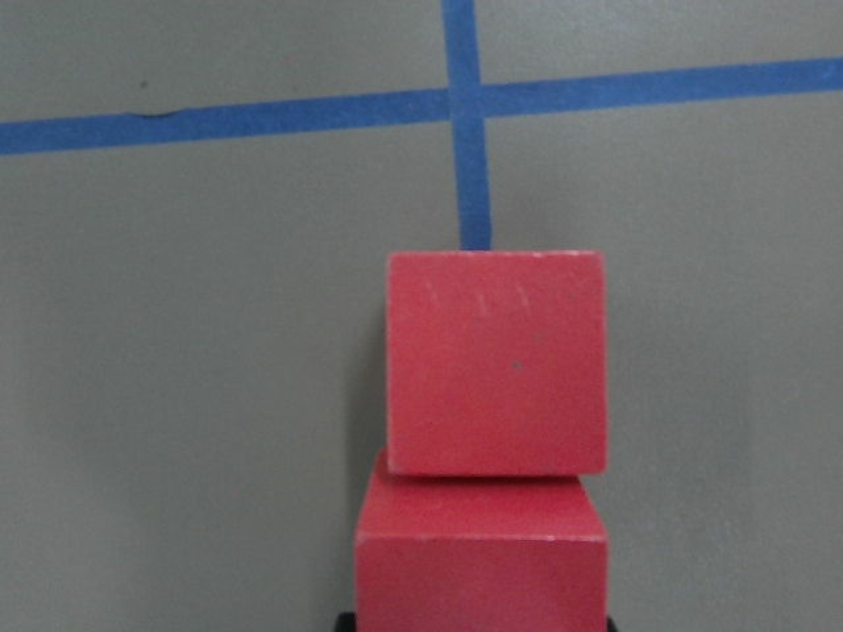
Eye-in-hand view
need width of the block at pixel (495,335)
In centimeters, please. 4.8
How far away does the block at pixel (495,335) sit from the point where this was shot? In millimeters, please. 135
